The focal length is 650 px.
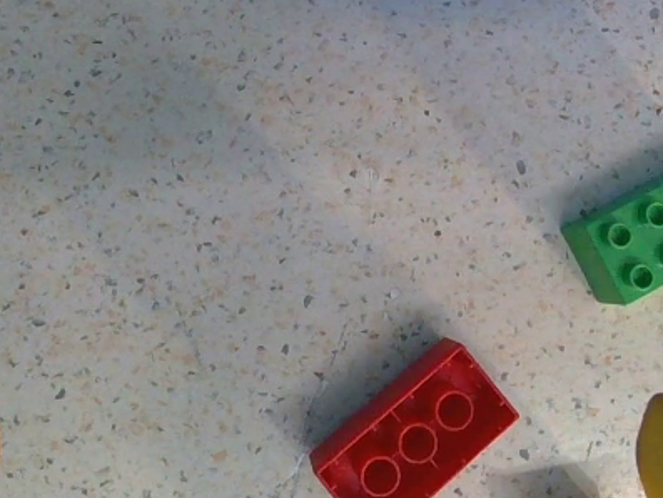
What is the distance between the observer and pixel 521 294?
24.7cm

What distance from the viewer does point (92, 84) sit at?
228 millimetres

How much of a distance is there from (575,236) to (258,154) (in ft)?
0.394

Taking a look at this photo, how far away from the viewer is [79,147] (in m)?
0.228

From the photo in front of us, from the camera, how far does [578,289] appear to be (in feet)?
0.818

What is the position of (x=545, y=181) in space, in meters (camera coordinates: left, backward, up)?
(-0.081, -0.249, 0.026)

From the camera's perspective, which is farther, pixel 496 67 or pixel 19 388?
pixel 496 67

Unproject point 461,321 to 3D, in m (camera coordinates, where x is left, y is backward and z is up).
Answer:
(-0.048, -0.244, -0.026)

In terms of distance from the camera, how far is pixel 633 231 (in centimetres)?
23.3

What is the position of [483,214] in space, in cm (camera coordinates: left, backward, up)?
(-5.7, -24.6, 1.3)

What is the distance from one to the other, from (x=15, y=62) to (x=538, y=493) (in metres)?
0.246

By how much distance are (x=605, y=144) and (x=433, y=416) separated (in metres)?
0.123

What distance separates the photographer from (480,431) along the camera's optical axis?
224 mm

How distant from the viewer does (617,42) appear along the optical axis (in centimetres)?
25.3

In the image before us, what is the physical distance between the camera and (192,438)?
0.759 ft

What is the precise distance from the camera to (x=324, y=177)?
0.782 ft

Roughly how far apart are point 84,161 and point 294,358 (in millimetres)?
103

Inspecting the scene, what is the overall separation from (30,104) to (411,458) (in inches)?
7.08

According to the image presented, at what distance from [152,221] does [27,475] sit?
96mm
